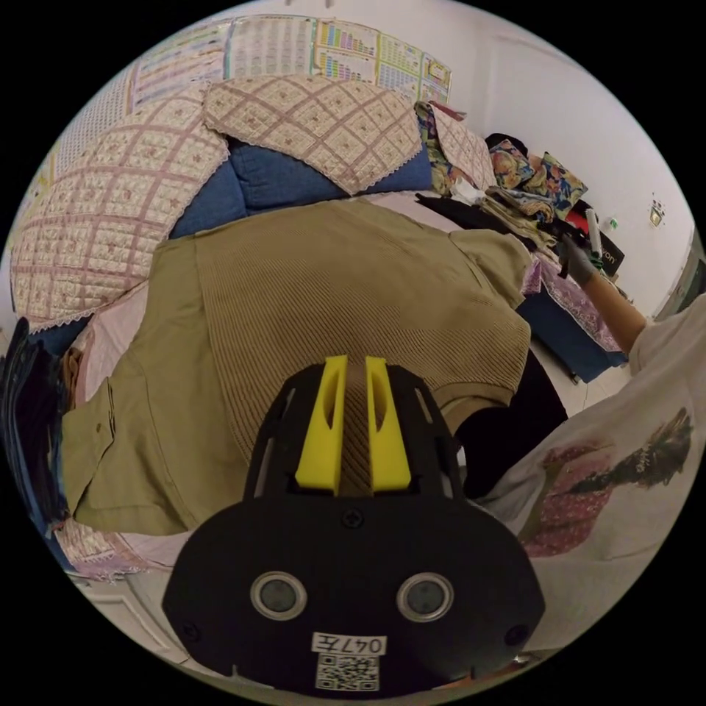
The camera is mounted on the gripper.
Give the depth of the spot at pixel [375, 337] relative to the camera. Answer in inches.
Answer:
17in
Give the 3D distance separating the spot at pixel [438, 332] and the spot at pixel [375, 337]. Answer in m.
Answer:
0.15m
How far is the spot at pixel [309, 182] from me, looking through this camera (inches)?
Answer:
29in
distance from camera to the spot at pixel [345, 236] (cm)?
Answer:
64cm
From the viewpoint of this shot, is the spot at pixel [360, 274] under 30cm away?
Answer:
No
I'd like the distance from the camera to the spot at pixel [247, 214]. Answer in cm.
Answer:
76cm
